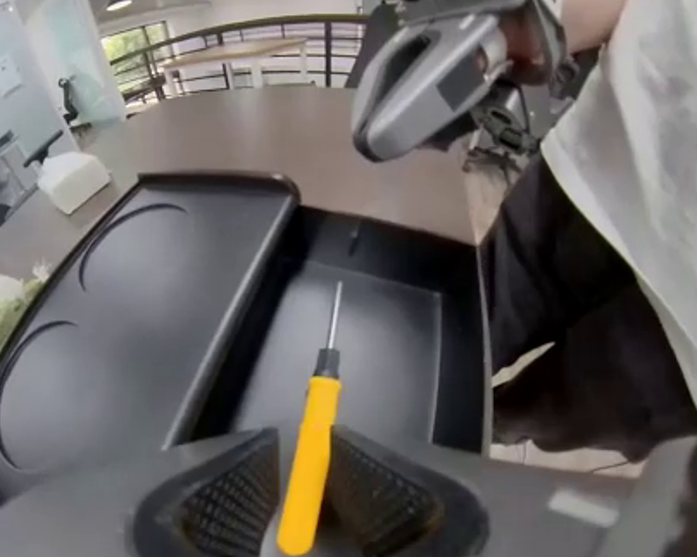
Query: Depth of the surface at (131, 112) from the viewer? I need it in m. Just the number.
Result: 2.729
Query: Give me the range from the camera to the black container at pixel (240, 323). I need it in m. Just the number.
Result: 0.111
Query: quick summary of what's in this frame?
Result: A gripper holds a yellow-handled screwdriver over a black tray with an open compartment on a brown table, with a person standing to the right in an office.
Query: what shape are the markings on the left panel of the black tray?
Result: They're curved arcs, like parts of circles.
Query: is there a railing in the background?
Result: Yes, there's a dark railing behind the table.
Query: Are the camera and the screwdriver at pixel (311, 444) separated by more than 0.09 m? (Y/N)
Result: Y
